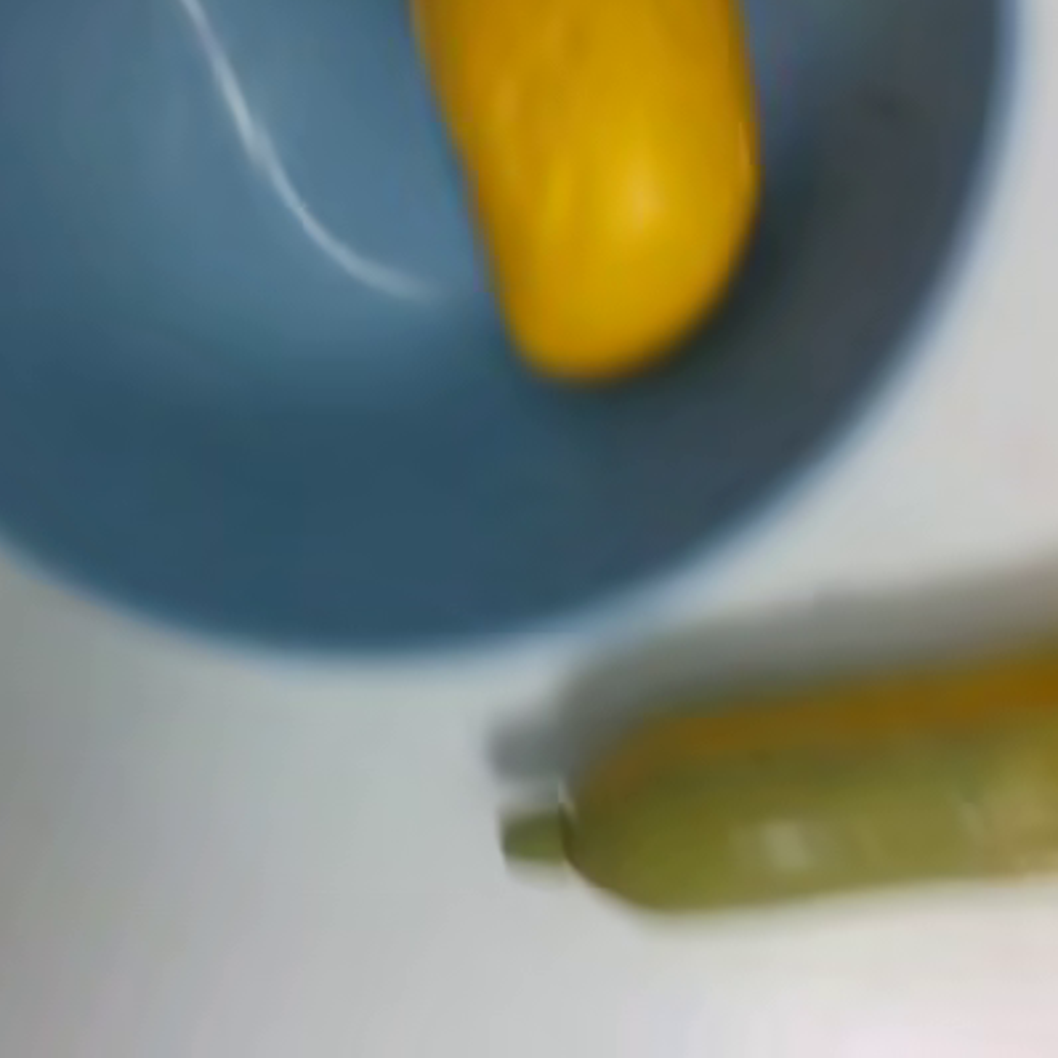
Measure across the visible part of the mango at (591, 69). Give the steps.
True size ≈ 5.6 cm
Endpoints: (439, 102), (743, 38)
Apparent size = √((743 - 439)² + (102 - 38)²) = 311 px
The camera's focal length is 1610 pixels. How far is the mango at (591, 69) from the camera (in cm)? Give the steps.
Depth = focal length × true size / apparent size = 1610 × 5.6 / 311 = 29.0 cm
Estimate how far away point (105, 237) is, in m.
0.333
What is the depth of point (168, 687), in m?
0.356
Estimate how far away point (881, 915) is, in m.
0.349
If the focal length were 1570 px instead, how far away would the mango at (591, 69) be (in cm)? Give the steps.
Depth = focal length × true size / apparent size = 1570 × 5.6 / 311 = 28.3 cm
